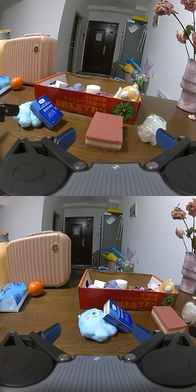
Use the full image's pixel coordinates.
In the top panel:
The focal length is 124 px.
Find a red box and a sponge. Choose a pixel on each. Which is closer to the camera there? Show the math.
Red box: at (89, 99), depth: about 32.4 cm
Sponge: at (105, 131), depth: about 24.5 cm
Compare the depths: 24.5 < 32.4
Closer to the camera: sponge
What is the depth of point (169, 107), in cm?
52.2
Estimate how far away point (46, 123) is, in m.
0.25
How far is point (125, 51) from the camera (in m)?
2.86
